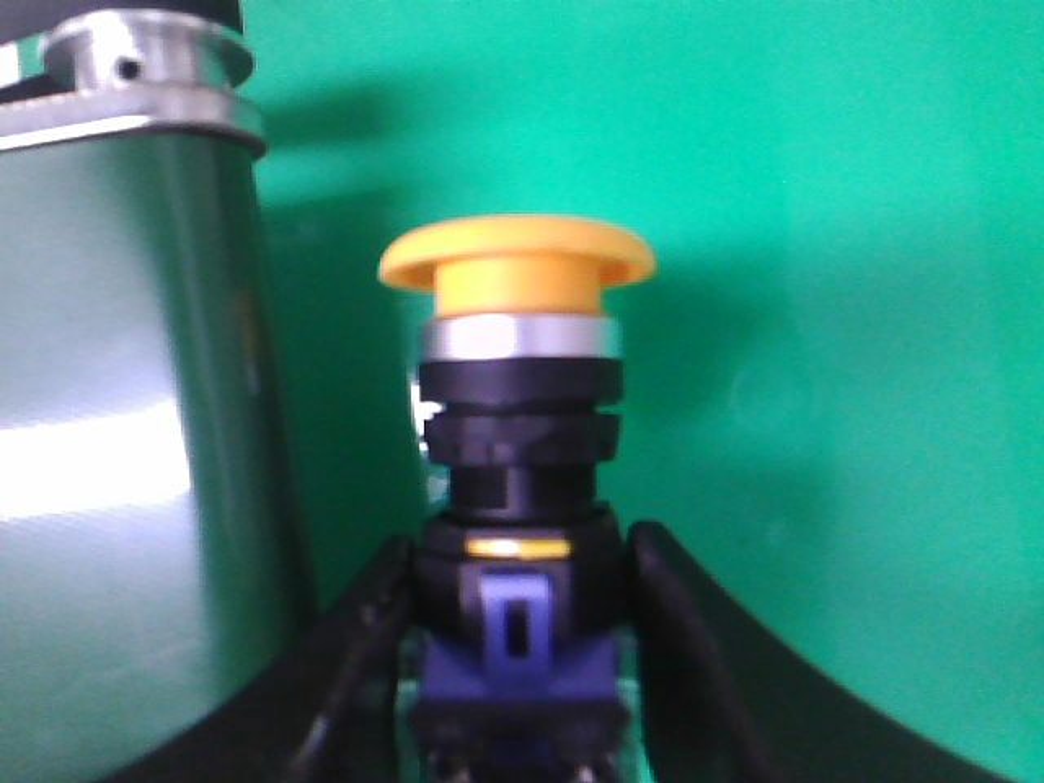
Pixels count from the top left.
[INFO] the yellow cap seen at <495, 261> grasp width (cm): 1.2
[INFO] approx. length of the yellow cap seen at <495, 261> (cm): 3.8
